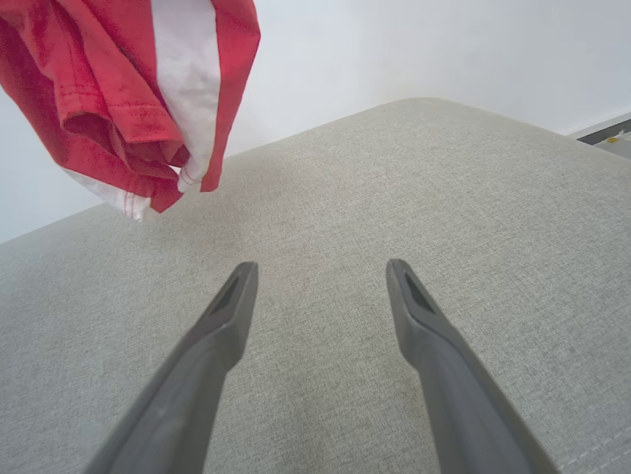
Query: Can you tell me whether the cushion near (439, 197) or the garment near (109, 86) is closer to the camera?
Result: The garment
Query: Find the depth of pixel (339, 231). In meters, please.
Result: 0.252 m
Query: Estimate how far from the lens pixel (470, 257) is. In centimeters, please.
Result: 20.4 cm
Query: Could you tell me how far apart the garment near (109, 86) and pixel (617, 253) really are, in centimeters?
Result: 30.6 cm
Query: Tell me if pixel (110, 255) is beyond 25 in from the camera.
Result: Nope
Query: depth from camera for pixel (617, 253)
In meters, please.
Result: 0.181 m
